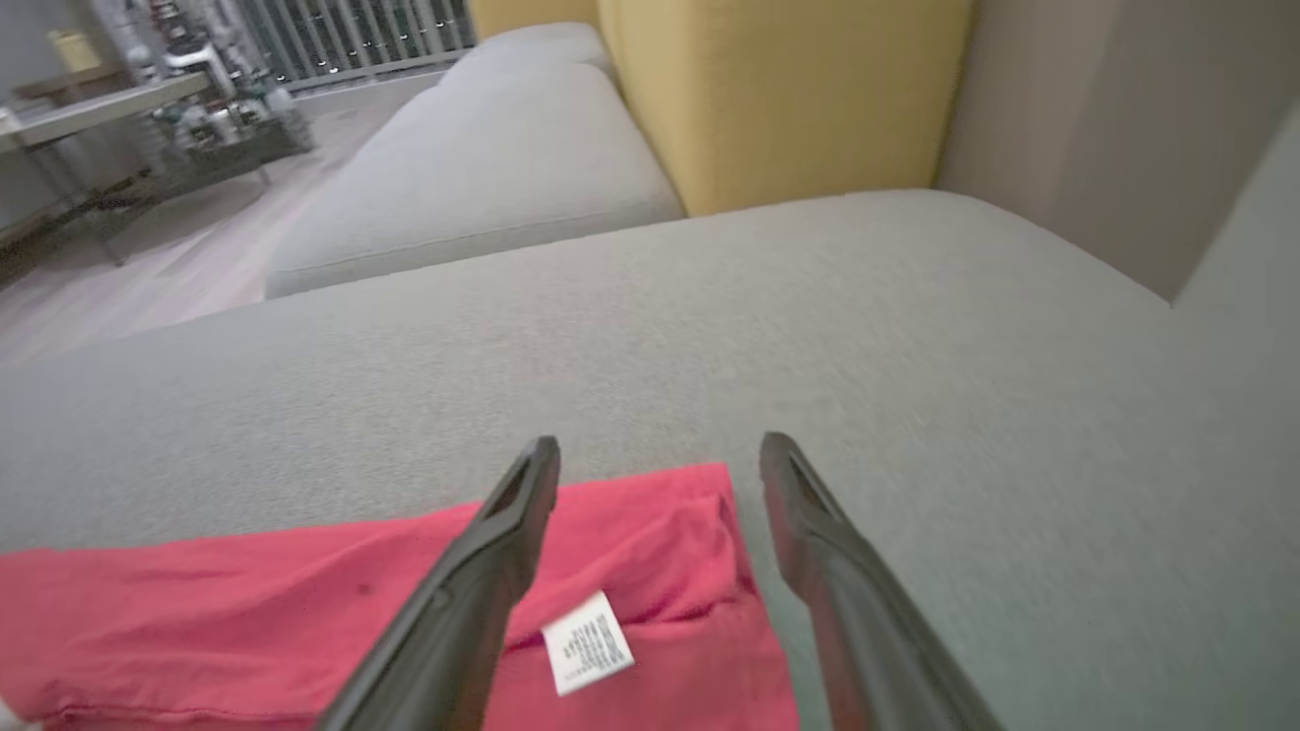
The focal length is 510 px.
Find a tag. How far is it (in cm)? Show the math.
Pixel: (584, 638)
Edges: (549, 657), (619, 626)
Apparent span = sqrt((619 - 549)**2 + (657 - 626)**2) = 77 px
True span ~ 2.6 cm
Depth = focal length * true span / apparent span = 510 * 2.6 / 77 = 17.2 cm
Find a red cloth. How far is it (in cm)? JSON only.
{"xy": [209, 630], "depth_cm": 19.9}
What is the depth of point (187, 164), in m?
2.326
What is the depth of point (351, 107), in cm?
339.1
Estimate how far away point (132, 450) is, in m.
0.304
